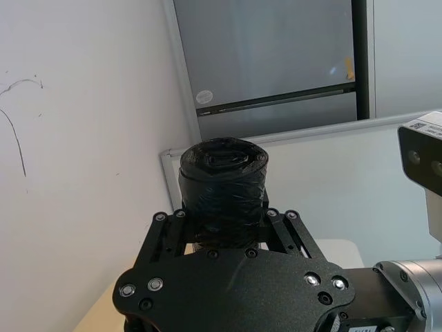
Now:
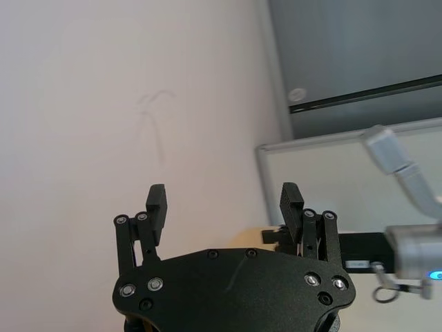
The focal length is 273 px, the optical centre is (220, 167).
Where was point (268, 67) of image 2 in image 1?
[174, 67]
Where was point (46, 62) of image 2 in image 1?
out of view
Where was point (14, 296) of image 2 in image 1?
out of view
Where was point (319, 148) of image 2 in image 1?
hidden
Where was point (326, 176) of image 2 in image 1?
hidden
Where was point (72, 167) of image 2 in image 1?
out of view
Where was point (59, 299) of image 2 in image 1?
out of view
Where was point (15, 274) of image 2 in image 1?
out of view
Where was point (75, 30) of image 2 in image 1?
out of view
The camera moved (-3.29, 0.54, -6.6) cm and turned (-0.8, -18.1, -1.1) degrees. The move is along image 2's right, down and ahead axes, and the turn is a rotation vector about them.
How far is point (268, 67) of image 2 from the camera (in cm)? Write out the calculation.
In image 1: (174, 67)
Lens distortion: small
Without the rotation = (174, 67) rotated by (0.8, 18.1, 1.1) degrees = (263, 63)
Disparity in x = 263 − 268 = -5 px, too small to triangulate
Depth by eye ≈ 115.9 cm
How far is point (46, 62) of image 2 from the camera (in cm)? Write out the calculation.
In image 1: out of view, so can't triangulate
Depth by eye ≈ 35.8 cm
